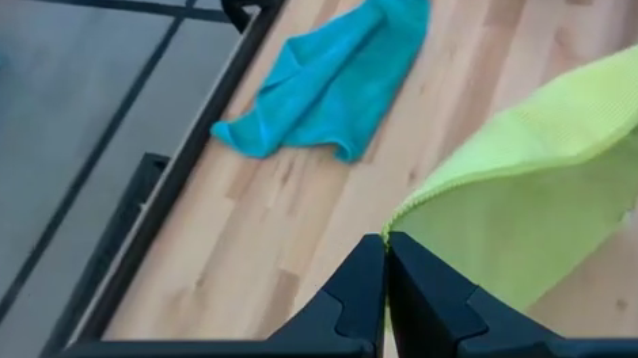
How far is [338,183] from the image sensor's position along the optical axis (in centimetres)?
52.8

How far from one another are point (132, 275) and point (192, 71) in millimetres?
1645

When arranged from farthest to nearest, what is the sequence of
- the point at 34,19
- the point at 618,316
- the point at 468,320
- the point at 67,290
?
1. the point at 34,19
2. the point at 67,290
3. the point at 618,316
4. the point at 468,320

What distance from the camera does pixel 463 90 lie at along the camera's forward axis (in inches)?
20.44

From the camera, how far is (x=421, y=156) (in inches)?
19.77

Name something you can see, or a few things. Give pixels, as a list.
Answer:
- lime towel (402,223)

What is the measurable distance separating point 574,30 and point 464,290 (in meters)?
0.542

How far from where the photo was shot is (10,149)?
230.8 cm

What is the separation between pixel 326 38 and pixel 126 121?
1.710m

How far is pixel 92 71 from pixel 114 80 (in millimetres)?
204

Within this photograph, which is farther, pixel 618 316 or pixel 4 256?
pixel 4 256

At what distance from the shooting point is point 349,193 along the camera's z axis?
0.517 m

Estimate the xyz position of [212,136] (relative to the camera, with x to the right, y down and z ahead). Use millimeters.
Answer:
(-150, -61, 634)

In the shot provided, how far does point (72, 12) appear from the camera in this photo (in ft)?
8.765

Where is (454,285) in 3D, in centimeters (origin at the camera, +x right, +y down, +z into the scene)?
(2.3, 1.8, 7.5)

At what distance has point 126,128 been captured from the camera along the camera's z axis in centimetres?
205.5

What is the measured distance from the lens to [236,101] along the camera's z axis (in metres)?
0.646

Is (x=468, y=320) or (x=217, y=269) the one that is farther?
(x=217, y=269)
